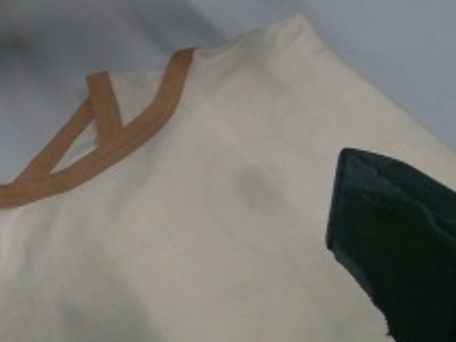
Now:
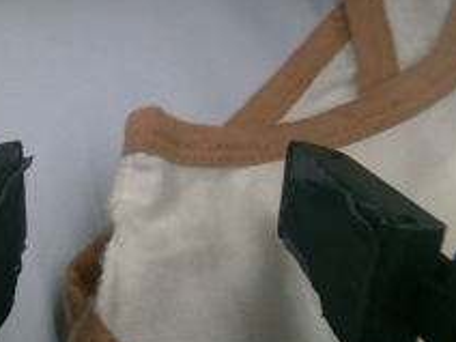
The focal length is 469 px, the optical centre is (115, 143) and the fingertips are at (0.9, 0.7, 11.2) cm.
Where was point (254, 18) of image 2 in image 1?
[33, 111]
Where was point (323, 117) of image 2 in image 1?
[77, 165]
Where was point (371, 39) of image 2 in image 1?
[105, 114]
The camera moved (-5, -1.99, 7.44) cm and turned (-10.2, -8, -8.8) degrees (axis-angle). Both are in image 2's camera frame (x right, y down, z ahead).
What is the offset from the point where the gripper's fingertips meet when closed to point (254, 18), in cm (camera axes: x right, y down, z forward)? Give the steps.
In image 1: (33, 111)
Lens distortion: small
Corrected for the turn = (33, 111) rotated by (10.2, 8, 8.8) degrees = (110, 19)
Shift in x = 110 - 254 = -144 px
Pixels from centre = 110 - 115 = -5 px
Depth = (focal length · move right - pixels from centre · move ahead) / shift = (469 · (-5) - (-5) · 7.44) / (-144) = (-2345 - (-37.2)) / (-144) = -2307.8 / (-144) = 16.0 cm
Right of the camera = (x - centre x) · depth / focal length = (254 - 115) · 16.0 / 469 = 4.7 cm
Down from the camera = (y - centre y) · depth / focal length = (18 - 143) · 16.0 / 469 = -4.3 cm
From the fingertips = (right, down, depth) - fingertips = (4.7, -4.3, 16.0) - (0.9, 0.7, 11.2) = (3.8, -5.0, 4.8) cm
Between the fingers? no
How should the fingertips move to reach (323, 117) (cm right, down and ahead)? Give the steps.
In image 1: (77, 165)
Lens distortion: small
Corrected for the turn = (77, 165) rotated by (10.2, 8, 8.8) degrees = (146, 80)
Shift in x = 146 - 323 = -177 px
Pixels from centre = 146 - 115 = 31 px
Depth = (focal length · move right - pixels from centre · move ahead) / shift = (469 · (-5) - 31 · 7.44) / (-177) = (-2345 - 230.64) / (-177) = -2575.64 / (-177) = 14.6 cm
Right of the camera = (x - centre x) · depth / focal length = (323 - 115) · 14.6 / 469 = 6.5 cm
Down from the camera = (y - centre y) · depth / focal length = (117 - 143) · 14.6 / 469 = -0.8 cm
From the fingertips = (right, down, depth) - fingertips = (6.5, -0.8, 14.6) - (0.9, 0.7, 11.2) = (5.6, -1.5, 3.4) cm
Between the fingers? no
